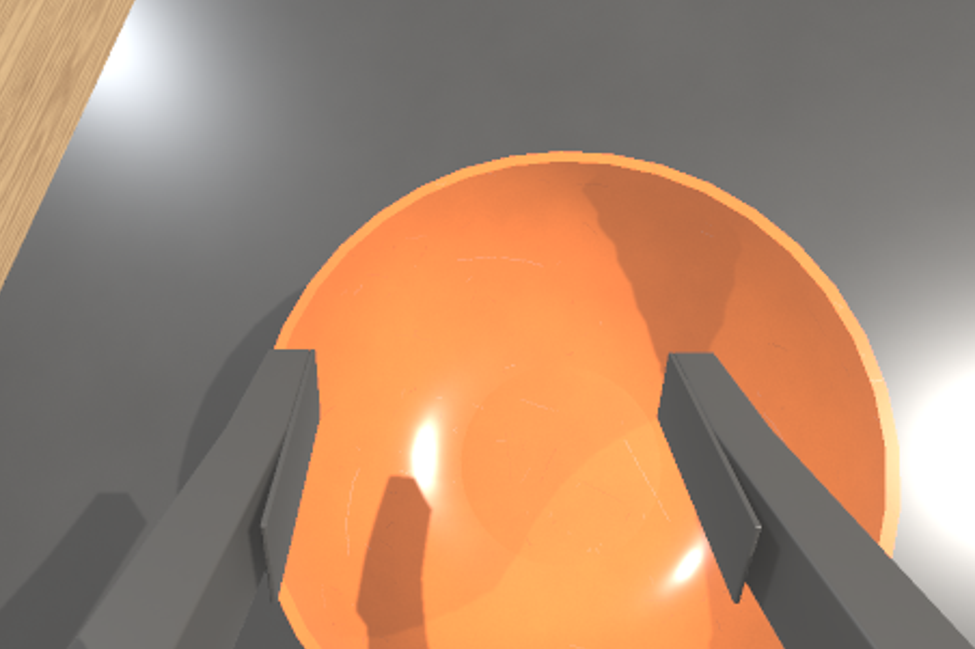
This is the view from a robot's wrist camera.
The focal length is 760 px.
[request] Fingertips to the bowl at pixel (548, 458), what's the distance? In metres, please. Roughly is fine.
[reply] around 0.10 metres
[request] Fingertips to the spot at pixel (473, 281), what's the distance? In metres, please. Roughly is fine.
[reply] around 0.10 metres
[request] Fingertips to the spot at pixel (197, 432), what's the distance? In metres, please. Roughly is fine.
[reply] around 0.16 metres
[request] Fingertips to the spot at pixel (206, 95), what's the distance? In metres, please. Roughly is fine.
[reply] around 0.22 metres
